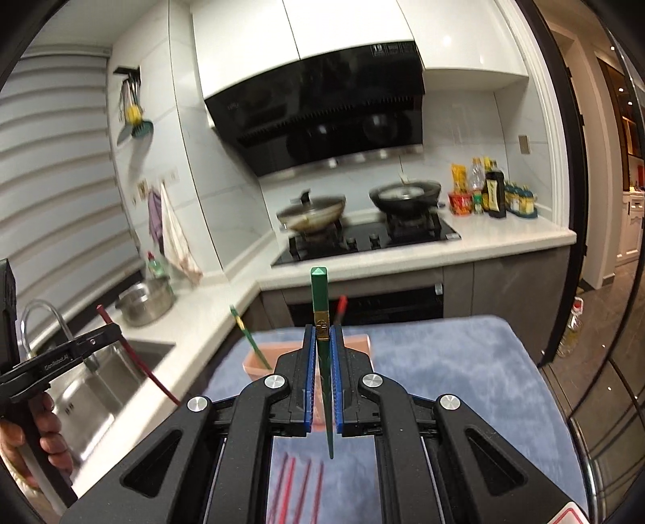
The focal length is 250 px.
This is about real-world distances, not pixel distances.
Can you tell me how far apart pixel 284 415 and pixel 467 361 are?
0.454 m

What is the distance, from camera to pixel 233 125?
912mm

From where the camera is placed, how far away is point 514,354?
0.363 meters

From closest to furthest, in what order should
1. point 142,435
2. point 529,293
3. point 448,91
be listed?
point 142,435, point 529,293, point 448,91

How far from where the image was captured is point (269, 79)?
2.479 feet

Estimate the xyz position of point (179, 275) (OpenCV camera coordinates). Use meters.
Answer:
(-0.649, 0.020, 0.987)

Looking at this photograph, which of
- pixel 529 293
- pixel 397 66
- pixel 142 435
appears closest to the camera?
pixel 142 435

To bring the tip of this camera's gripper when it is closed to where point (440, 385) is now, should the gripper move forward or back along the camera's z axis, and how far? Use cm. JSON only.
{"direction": "forward", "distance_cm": 23.7}

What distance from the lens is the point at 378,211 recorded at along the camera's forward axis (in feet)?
4.251

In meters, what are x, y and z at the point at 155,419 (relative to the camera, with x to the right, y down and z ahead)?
(-0.356, 0.314, 0.367)

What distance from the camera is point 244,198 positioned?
46.19 inches

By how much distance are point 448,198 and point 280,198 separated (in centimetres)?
94.2

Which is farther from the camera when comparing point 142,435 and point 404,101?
point 404,101

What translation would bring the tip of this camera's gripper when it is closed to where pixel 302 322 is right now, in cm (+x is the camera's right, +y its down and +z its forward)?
(-8.9, 17.2, 86.3)

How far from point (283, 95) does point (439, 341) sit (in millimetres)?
1010

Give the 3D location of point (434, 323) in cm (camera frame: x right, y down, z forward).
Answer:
(26.0, 12.4, 53.8)

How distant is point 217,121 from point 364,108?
64.6 cm

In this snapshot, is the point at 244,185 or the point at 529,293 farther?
the point at 244,185

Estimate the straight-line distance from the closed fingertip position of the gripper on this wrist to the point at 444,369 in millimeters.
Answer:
378

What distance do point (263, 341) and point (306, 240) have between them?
0.592m

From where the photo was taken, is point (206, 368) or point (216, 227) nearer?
point (206, 368)

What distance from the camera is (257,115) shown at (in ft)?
2.903

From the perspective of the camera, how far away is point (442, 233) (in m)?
0.886

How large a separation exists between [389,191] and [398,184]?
0.184 feet

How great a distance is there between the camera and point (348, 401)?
0.067 meters

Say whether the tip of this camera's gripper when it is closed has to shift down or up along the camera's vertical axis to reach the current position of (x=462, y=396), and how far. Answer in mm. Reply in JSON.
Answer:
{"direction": "down", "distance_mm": 170}

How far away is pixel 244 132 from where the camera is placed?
0.945 m
